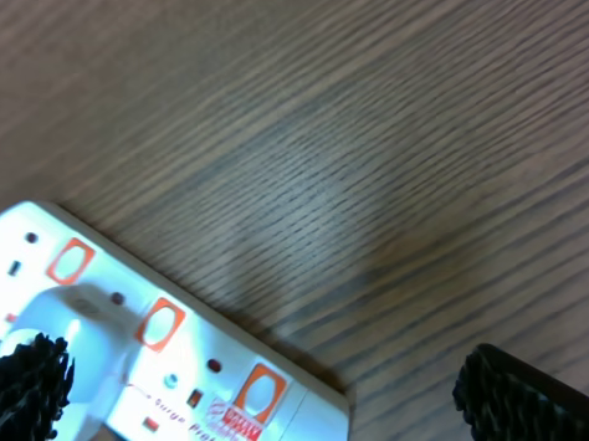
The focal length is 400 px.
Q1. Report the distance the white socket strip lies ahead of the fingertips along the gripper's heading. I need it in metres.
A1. Approx. 0.057m.

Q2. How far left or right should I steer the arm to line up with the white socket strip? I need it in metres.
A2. 0.026m to the left or so.

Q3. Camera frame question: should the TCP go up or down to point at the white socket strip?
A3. Head down to aim at the white socket strip.

